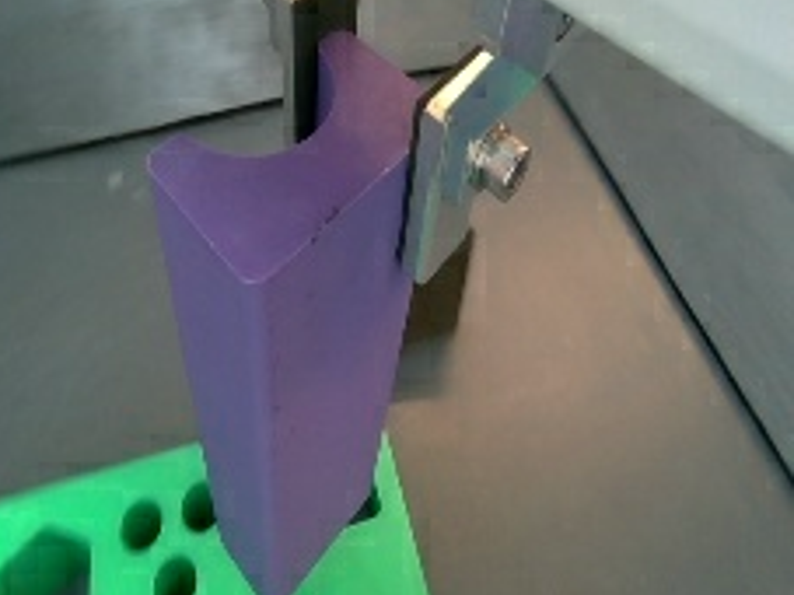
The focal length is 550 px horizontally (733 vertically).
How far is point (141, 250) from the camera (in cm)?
44.7
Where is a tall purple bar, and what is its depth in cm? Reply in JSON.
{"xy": [278, 337], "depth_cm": 12.7}
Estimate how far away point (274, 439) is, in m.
0.150
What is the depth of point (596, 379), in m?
0.381
